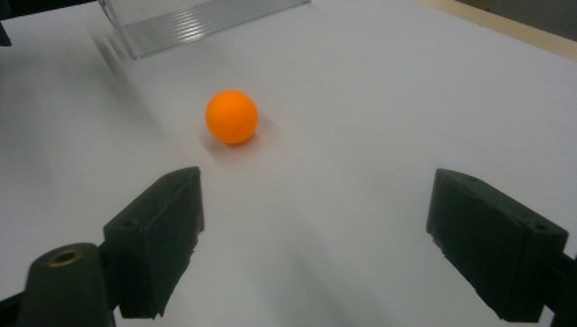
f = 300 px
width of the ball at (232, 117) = 4.0 cm.
